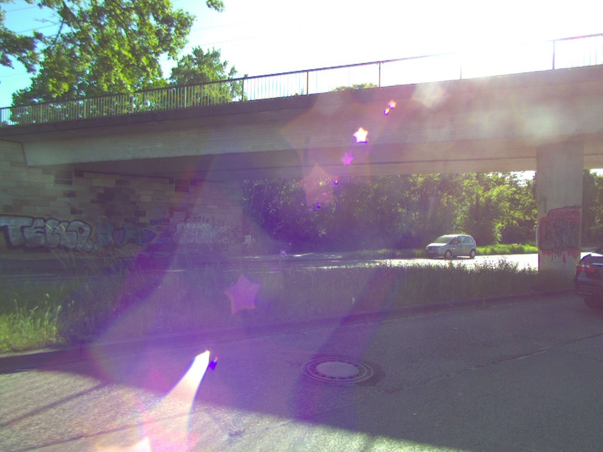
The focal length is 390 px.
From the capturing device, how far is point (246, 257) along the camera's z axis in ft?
72.1

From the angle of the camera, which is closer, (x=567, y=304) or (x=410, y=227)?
(x=567, y=304)

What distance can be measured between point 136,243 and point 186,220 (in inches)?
122

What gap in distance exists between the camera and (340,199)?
3873 cm

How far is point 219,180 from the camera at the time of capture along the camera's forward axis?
2412 centimetres

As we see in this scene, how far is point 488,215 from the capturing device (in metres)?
43.7

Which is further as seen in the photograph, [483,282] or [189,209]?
[189,209]

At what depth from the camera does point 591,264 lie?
6437 mm

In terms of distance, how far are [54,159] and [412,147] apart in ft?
54.0

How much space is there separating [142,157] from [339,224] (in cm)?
2055

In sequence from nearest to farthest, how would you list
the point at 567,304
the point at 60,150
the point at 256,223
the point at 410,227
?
the point at 567,304 → the point at 60,150 → the point at 256,223 → the point at 410,227

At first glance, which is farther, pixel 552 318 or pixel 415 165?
pixel 415 165

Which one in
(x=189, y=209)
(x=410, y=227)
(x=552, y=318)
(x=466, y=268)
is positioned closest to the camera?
(x=552, y=318)

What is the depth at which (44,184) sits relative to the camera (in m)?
19.4

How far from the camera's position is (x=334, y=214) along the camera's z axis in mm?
35159

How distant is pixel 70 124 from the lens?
1662cm

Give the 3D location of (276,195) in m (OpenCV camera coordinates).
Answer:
(-2.02, -2.36, 31.51)

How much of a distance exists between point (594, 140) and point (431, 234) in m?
25.5

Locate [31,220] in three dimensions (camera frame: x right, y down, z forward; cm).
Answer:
(-1336, -25, 1919)

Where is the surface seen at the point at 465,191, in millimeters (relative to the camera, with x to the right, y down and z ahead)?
(17189, -3456, 40794)

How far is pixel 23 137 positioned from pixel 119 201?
511 centimetres

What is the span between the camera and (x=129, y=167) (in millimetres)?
20514

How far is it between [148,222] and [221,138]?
28.9 ft
